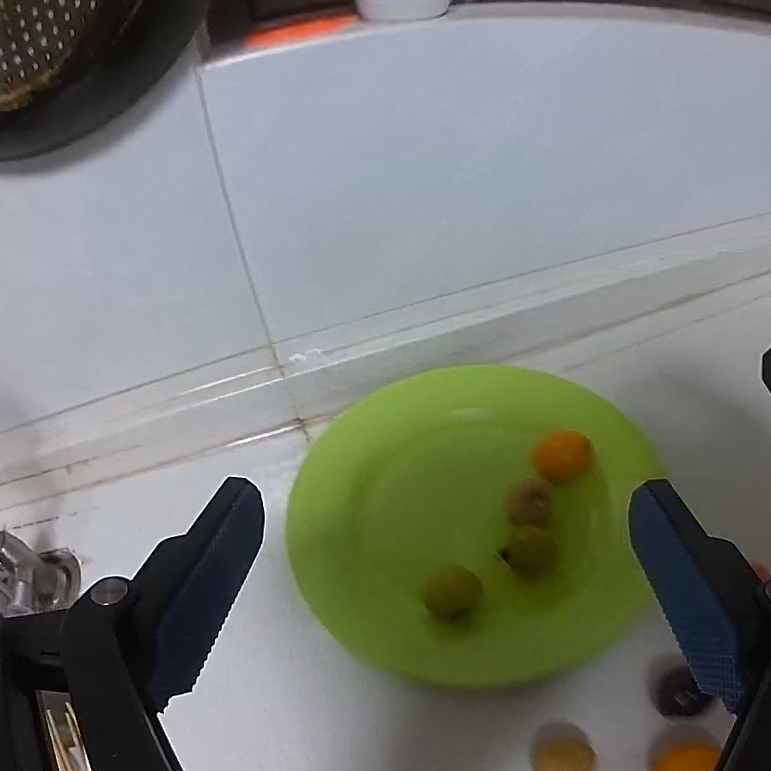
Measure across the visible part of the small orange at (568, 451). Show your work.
Physical size ≈ 3.5 cm
Edge pixels: (539, 472), (588, 439)
Apparent size = sqrt((588 - 539)^2 + (472 - 439)^2) = 59 px
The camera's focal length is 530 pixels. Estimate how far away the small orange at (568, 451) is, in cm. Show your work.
Depth = focal length * physical size / apparent size = 530 * 3.5 / 59 = 31.4 cm
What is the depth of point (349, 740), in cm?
19.6
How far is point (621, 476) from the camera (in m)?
0.293
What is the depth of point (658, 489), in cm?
10.0
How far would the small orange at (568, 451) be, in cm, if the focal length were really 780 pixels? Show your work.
Depth = focal length * physical size / apparent size = 780 * 3.5 / 59 = 46.3 cm
